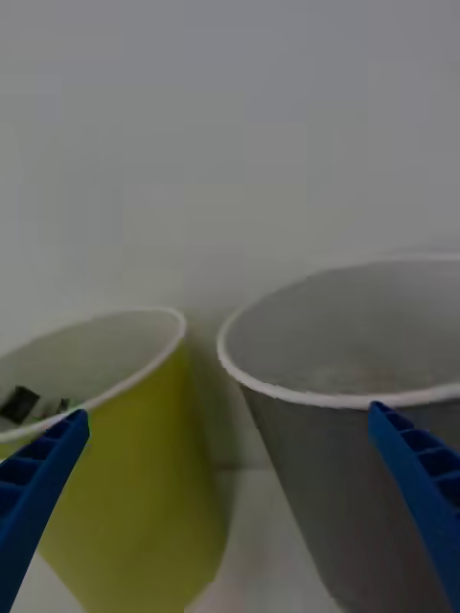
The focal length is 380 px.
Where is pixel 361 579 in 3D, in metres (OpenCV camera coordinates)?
(0.088, 0.180, 0.246)

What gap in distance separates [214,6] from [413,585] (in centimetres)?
40.8

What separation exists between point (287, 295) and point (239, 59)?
18.6cm

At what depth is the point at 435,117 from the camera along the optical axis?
26.8 cm

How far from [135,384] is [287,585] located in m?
0.23

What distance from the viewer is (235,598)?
0.32 metres

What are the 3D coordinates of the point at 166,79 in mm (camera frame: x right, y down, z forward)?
(-49, -178, 292)

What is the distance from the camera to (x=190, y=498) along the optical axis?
0.31 m

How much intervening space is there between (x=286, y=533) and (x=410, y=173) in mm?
342

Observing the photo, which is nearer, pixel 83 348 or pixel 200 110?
pixel 200 110

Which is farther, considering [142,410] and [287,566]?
[287,566]

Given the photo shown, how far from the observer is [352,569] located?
24.6 centimetres

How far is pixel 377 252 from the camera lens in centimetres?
32.1

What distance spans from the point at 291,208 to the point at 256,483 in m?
0.31

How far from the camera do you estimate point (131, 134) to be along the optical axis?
1.032ft

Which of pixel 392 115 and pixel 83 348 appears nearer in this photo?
pixel 392 115

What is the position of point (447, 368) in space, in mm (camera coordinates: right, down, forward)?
(184, 52, 315)

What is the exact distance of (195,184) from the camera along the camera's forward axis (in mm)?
321

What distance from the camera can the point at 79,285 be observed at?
0.39 metres

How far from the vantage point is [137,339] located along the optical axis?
37.8 cm

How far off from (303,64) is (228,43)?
5.7 centimetres
